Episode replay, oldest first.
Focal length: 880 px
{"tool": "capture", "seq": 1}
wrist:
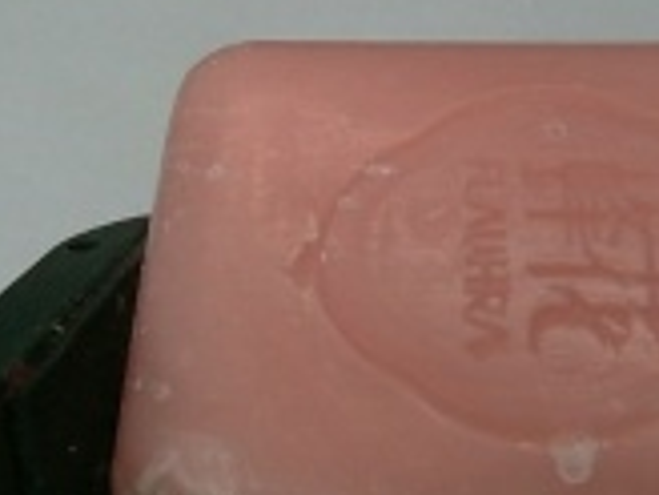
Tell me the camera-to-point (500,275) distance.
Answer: Approx. 7.5 cm
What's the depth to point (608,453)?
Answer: Approx. 6.8 cm
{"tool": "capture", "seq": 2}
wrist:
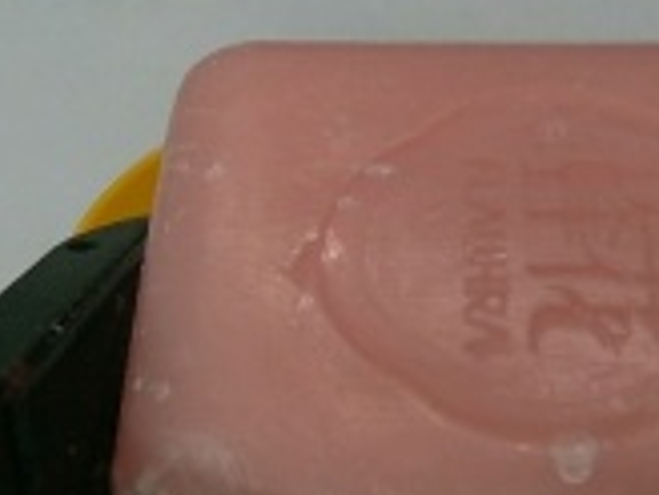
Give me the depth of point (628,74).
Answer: Approx. 8.2 cm
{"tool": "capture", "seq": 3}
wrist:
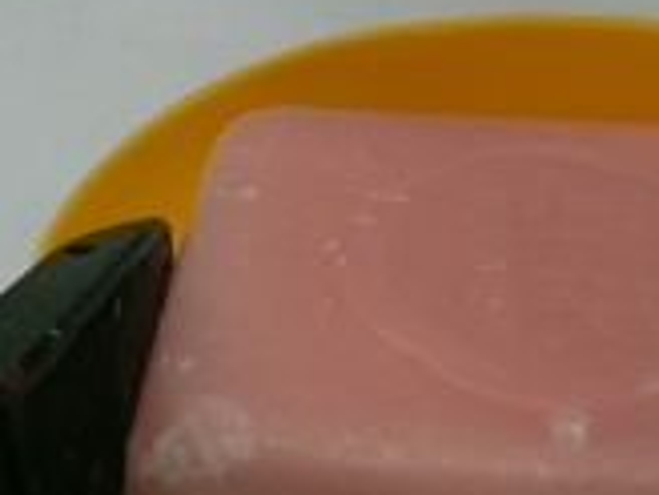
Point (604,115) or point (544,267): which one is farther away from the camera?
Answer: Point (604,115)
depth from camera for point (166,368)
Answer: Approx. 7.8 cm
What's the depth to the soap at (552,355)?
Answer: Approx. 7.3 cm
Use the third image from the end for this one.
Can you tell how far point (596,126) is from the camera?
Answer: Approx. 8.0 cm
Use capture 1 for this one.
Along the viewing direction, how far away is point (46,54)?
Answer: Approx. 26.5 cm
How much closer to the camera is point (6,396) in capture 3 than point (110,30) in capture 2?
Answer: 14.8 cm
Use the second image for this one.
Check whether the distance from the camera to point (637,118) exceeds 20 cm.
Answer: No
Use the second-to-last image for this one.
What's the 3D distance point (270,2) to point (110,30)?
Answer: Approx. 4.0 cm
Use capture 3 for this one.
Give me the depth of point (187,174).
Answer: Approx. 10.2 cm
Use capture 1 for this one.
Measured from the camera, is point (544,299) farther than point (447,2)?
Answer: No
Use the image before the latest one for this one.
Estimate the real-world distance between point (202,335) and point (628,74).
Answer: Approx. 4.7 cm
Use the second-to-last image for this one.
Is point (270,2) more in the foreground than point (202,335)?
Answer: No
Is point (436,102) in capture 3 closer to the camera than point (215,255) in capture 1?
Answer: No
